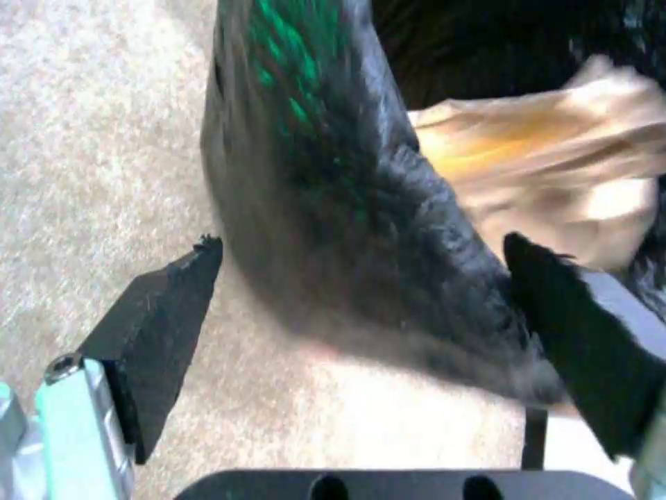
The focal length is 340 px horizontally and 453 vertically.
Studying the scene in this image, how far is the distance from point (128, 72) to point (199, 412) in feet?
0.90

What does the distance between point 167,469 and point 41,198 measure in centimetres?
22.0

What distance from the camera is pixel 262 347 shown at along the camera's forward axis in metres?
0.42

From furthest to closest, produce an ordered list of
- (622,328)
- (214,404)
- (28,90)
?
1. (214,404)
2. (28,90)
3. (622,328)

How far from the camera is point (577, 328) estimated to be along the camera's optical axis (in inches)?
3.52

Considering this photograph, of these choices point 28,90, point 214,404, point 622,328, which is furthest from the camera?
point 214,404

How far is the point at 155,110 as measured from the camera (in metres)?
0.36

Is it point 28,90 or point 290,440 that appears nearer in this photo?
point 28,90

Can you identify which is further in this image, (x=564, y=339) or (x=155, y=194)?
(x=155, y=194)

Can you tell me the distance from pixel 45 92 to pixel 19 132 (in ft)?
0.11

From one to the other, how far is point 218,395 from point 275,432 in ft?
0.27

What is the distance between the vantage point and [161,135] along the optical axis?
36.4 cm

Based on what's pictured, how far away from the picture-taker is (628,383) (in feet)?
0.24

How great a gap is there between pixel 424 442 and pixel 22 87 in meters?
0.64

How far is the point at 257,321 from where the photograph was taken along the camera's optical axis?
1.360ft

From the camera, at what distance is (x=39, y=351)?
0.932 ft

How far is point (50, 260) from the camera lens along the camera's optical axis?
0.966ft

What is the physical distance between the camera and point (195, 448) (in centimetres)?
35.5

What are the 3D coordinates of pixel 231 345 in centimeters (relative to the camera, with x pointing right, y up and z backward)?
(-11.8, -8.2, -39.1)

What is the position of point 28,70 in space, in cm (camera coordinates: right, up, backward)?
(-26.6, 11.7, -29.6)

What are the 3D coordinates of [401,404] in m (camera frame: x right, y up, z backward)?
(0.113, -0.194, -0.569)

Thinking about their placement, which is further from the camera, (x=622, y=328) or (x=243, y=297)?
(x=243, y=297)

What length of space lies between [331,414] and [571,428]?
67.5 cm
